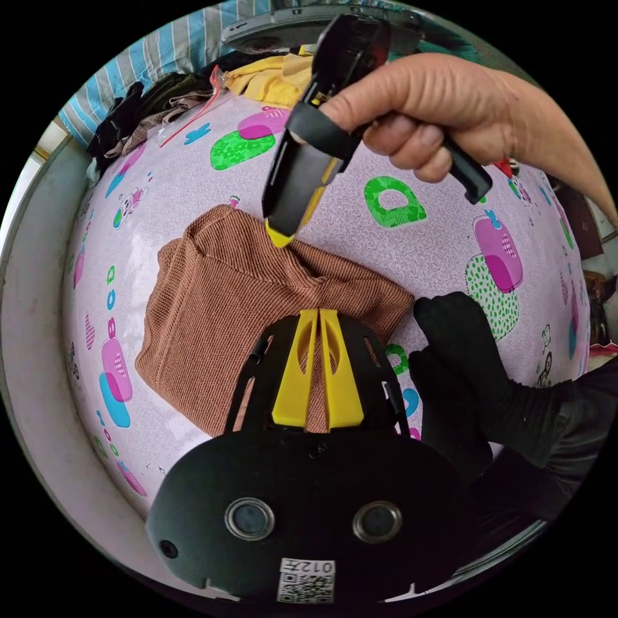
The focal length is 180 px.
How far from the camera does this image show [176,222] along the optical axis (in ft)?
0.72

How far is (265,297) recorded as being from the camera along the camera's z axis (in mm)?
164

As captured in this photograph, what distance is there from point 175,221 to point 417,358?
38.1 cm

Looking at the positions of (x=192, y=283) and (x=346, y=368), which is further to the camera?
(x=192, y=283)

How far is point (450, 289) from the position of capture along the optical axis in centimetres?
18.7

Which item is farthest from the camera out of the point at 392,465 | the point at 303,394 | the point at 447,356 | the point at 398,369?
the point at 398,369

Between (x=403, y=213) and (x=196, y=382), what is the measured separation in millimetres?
315

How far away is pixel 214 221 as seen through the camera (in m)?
0.17

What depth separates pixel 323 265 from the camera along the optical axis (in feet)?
0.57

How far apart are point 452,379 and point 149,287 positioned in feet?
1.36

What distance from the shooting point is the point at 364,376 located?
0.08 metres

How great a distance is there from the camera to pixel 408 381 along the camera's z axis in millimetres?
184

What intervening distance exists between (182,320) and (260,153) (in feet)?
0.91

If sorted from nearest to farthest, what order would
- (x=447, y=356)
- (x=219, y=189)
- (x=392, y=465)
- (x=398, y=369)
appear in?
(x=392, y=465) → (x=447, y=356) → (x=398, y=369) → (x=219, y=189)

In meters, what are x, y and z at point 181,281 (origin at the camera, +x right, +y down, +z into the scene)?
(-0.155, -0.039, 0.184)

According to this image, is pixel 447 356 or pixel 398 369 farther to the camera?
pixel 398 369

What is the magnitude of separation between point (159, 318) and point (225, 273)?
0.396 ft

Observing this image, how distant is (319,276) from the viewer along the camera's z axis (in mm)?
172

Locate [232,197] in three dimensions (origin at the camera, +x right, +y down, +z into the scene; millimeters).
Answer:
(-112, -165, 214)

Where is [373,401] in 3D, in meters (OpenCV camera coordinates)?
(0.026, 0.036, 0.068)

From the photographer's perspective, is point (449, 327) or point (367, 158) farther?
point (367, 158)

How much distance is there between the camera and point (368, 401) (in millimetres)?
68

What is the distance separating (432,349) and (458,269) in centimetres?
11.8
